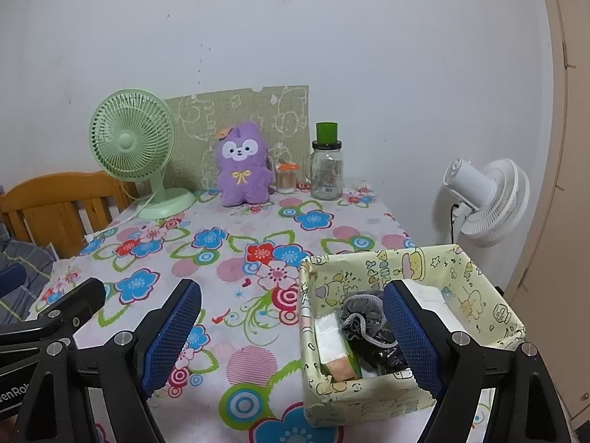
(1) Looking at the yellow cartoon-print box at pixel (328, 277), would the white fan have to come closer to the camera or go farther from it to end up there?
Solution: Closer
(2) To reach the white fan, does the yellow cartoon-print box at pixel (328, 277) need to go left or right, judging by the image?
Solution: Right
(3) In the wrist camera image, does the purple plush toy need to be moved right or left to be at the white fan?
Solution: Right
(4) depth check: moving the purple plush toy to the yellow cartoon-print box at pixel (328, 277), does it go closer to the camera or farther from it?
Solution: Closer
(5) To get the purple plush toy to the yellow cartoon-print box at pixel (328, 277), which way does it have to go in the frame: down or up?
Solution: Down
